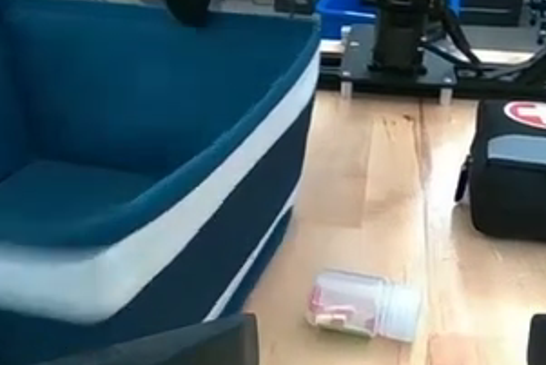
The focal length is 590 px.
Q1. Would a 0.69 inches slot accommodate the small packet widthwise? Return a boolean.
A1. false

